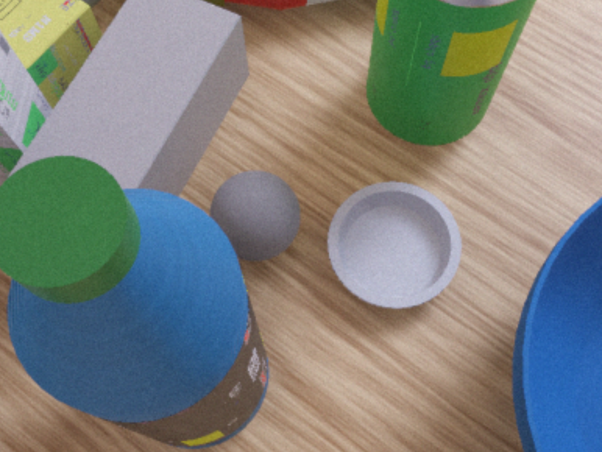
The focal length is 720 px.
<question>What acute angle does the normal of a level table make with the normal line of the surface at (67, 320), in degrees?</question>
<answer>62 deg</answer>
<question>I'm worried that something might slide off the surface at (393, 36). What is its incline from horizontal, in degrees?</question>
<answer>90 deg</answer>
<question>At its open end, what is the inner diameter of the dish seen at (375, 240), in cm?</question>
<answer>5.5 centimetres</answer>
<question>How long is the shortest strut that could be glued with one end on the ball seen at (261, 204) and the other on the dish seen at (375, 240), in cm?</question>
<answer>1.5 centimetres</answer>
